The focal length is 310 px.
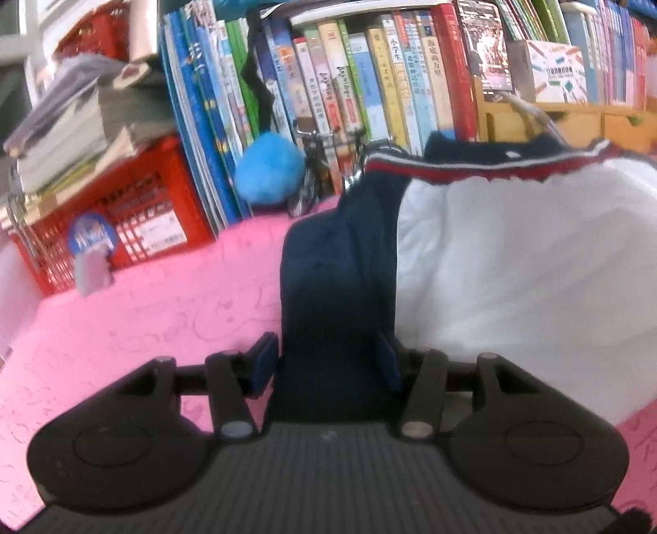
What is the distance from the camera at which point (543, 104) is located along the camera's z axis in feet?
1.00

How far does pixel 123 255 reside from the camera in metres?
0.35

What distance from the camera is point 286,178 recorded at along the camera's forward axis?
298 mm

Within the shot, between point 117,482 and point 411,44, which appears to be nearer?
point 117,482

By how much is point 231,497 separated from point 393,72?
1.357 ft

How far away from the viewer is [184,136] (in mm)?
295

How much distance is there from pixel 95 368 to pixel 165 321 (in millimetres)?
84

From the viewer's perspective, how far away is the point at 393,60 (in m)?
0.31

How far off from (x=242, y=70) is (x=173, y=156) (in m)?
0.12

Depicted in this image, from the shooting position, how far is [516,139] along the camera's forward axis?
322 mm

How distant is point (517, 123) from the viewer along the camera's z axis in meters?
0.31

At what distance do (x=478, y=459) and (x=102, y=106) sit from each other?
36.5 centimetres

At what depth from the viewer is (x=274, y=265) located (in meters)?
0.27

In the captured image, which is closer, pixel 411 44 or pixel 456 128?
pixel 411 44

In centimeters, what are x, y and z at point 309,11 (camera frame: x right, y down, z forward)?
(-2.2, -29.3, 26.3)

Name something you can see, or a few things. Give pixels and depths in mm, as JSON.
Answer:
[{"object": "pink bed", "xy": [144, 308], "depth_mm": 261}]

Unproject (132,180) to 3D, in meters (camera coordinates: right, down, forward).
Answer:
(-0.231, -0.101, 0.299)
